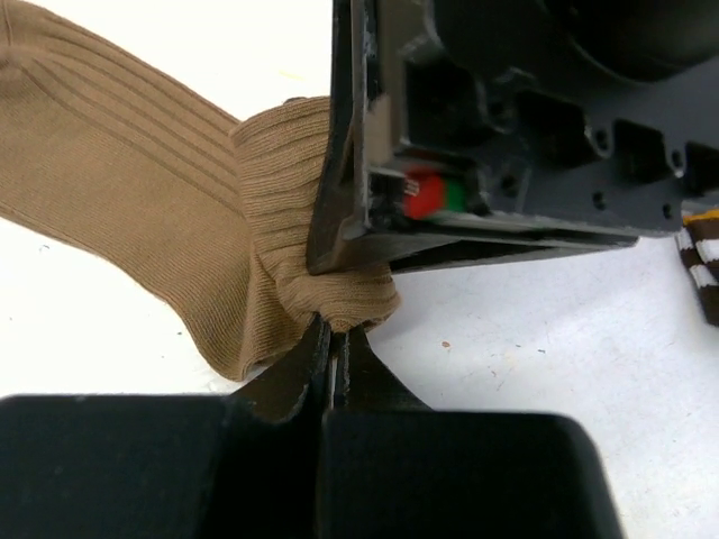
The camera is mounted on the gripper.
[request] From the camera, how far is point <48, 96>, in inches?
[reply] 6.4 inches
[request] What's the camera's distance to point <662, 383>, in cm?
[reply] 17.8 centimetres
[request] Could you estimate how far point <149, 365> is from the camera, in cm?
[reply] 14.6 centimetres
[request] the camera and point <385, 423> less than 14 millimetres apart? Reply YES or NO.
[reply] NO
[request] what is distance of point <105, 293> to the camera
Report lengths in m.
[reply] 0.151 metres
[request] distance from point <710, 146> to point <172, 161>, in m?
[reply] 0.161 metres
